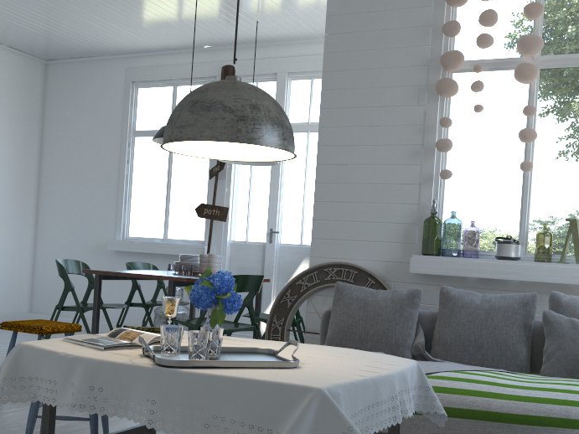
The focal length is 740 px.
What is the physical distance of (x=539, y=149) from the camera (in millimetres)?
5340

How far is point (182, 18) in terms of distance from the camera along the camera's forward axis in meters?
8.23

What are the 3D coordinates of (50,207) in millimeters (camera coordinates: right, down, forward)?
(-3311, -134, 10218)

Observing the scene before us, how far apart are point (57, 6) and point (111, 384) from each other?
629 cm

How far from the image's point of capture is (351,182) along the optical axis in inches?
230

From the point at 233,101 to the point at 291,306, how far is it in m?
3.06

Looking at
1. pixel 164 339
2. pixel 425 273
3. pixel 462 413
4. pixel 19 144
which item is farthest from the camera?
pixel 19 144

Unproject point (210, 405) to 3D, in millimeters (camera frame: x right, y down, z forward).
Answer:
(-280, 669, 2598)

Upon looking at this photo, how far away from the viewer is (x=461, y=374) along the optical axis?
13.9 feet

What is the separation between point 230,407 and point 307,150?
6.28 metres

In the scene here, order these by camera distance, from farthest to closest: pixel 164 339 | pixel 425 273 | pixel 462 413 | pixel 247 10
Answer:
pixel 247 10
pixel 425 273
pixel 462 413
pixel 164 339

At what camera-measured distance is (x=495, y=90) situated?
18.1ft

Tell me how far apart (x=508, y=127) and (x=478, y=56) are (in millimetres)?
582

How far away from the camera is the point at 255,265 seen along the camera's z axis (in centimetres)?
885

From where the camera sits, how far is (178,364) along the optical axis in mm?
2675

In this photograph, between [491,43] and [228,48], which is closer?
[491,43]

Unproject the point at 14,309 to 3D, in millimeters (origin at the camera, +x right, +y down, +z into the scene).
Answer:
(-3763, 1265, 9990)

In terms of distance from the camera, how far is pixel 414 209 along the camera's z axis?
5614 mm

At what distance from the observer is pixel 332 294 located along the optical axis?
5.84 meters

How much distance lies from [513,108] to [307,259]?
12.0ft

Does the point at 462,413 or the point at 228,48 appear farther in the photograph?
the point at 228,48

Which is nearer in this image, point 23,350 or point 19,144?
point 23,350

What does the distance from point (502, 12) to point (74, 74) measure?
648 cm
